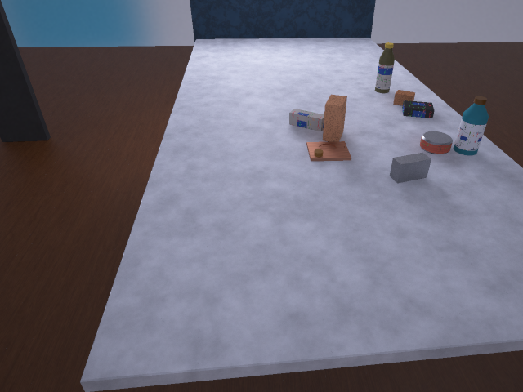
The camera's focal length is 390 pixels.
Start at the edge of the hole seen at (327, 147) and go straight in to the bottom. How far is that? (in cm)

0.4cm

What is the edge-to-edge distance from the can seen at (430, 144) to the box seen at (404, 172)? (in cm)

11.2cm

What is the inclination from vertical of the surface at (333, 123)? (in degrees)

0 deg

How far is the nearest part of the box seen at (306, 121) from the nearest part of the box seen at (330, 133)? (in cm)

1.3cm

